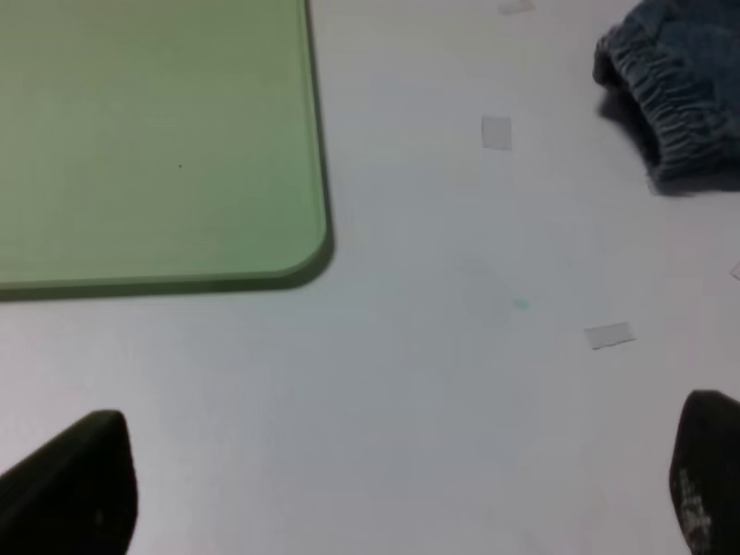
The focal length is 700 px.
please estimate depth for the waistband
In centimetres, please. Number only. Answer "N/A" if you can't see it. 44.8
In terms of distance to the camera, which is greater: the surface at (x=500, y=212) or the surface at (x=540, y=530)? surface at (x=500, y=212)
